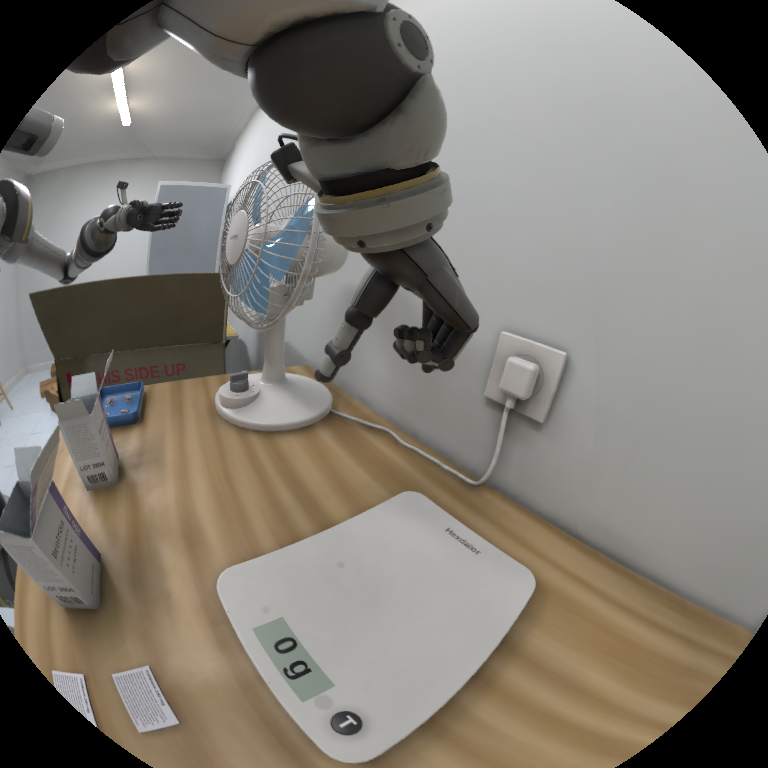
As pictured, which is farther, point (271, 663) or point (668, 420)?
point (668, 420)

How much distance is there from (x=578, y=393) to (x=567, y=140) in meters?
0.31

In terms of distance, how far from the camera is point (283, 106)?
53 mm

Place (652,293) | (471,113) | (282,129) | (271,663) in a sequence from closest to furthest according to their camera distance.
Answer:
(271,663) < (652,293) < (471,113) < (282,129)

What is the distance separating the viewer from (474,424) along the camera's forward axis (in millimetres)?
344

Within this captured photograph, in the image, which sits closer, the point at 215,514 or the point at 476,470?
the point at 215,514

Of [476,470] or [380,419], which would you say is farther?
[380,419]

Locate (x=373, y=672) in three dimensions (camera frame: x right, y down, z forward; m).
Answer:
(-0.006, 0.177, 0.097)

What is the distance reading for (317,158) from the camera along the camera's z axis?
0.293ft

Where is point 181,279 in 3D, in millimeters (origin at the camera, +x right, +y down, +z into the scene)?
(-445, -230, 446)

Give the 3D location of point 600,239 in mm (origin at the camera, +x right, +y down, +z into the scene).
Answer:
(225, -150, 188)

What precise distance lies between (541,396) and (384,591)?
0.808 ft

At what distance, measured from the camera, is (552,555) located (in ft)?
0.69

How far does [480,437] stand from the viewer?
1.113 ft

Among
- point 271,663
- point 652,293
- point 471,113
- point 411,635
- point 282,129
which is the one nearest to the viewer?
point 271,663

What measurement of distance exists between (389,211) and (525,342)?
0.790 feet

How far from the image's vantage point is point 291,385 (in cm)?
43.4

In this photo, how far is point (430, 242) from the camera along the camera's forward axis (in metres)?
0.12

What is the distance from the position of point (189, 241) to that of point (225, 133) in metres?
1.60

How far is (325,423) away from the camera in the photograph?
411 mm

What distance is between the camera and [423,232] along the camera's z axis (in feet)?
0.33

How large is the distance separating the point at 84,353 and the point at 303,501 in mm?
741

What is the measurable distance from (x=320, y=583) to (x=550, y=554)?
23.6cm
